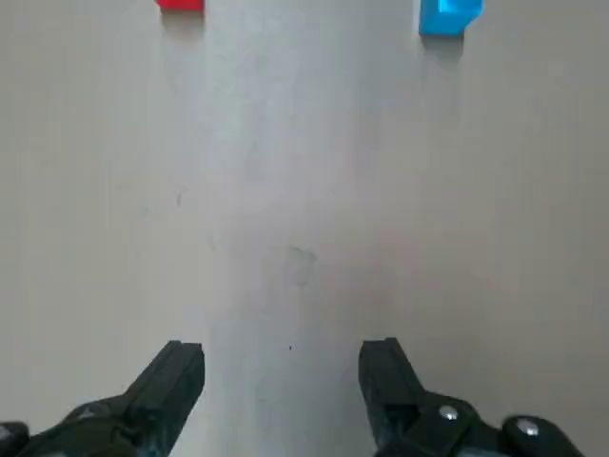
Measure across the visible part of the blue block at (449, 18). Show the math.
Actual size ≈ 3.9 cm
Edge pixels: (420, 18), (476, 18)
Apparent size = 476 − 420 = 56 px
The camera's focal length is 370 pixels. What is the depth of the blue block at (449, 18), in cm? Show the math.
Depth = focal length × actual size ÷ apparent size = 370 × 3.9 ÷ 56 = 25.8 cm
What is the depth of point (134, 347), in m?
0.299
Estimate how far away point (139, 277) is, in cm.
29.2
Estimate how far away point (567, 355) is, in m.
0.327
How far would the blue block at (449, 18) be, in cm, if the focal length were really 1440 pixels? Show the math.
Depth = focal length × actual size ÷ apparent size = 1440 × 3.9 ÷ 56 = 100.3 cm
